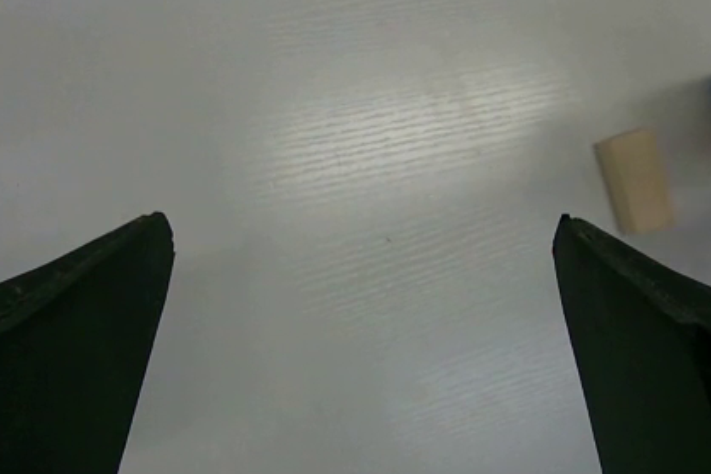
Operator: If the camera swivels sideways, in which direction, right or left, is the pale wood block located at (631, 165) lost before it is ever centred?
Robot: left
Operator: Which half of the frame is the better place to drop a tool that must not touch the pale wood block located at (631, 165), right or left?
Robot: left
